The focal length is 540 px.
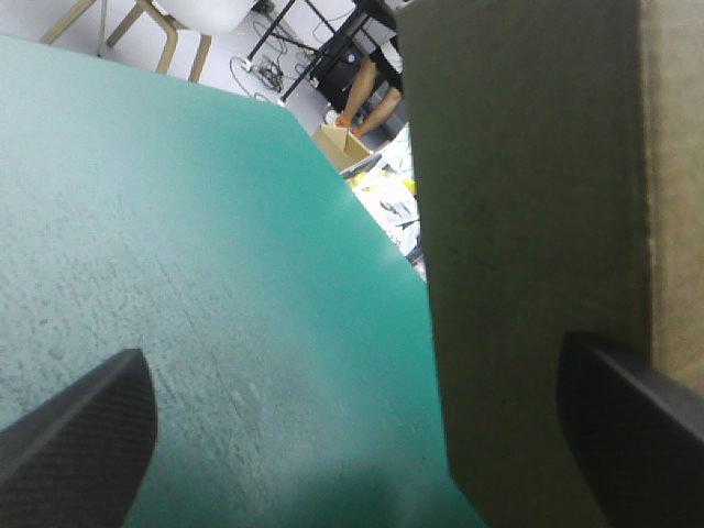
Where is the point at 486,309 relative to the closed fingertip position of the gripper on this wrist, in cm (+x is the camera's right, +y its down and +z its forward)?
(3.6, -1.2, 2.6)

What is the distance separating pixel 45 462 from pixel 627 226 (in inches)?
4.19

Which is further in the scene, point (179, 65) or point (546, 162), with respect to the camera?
point (179, 65)

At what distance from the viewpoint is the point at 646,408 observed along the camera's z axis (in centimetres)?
8.8

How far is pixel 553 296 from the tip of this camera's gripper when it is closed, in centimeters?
4.9

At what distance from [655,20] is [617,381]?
0.210 ft

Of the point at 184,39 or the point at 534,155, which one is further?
the point at 184,39

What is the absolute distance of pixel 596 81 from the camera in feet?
0.343

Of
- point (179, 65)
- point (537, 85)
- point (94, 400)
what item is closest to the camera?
point (94, 400)

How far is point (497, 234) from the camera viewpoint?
0.136 m

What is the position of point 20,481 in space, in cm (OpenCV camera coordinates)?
(-4.4, 3.3, 7.4)

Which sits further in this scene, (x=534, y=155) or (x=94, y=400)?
(x=534, y=155)

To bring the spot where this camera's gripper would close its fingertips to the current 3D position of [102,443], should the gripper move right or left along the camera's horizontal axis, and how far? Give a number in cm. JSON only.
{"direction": "left", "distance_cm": 4.5}

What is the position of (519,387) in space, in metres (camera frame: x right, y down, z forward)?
(0.044, 0.039, 0.141)

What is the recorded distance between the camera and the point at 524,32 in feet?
0.383

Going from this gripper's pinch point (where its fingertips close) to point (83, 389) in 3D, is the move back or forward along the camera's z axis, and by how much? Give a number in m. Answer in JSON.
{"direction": "back", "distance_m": 0.023}

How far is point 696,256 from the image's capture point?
4.24 inches

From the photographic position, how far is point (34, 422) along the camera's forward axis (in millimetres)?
86

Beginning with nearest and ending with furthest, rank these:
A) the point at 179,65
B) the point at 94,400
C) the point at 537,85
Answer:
the point at 94,400 → the point at 537,85 → the point at 179,65

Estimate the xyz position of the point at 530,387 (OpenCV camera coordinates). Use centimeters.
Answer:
(4.6, 3.8, 13.7)

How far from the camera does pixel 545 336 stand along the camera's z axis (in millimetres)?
128

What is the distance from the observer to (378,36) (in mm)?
3866

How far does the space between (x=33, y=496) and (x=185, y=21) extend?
2.152 metres

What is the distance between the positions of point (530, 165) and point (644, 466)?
0.063m

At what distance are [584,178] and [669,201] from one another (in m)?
0.015

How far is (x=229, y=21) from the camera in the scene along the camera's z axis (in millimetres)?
2068

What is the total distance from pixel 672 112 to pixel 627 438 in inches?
2.32
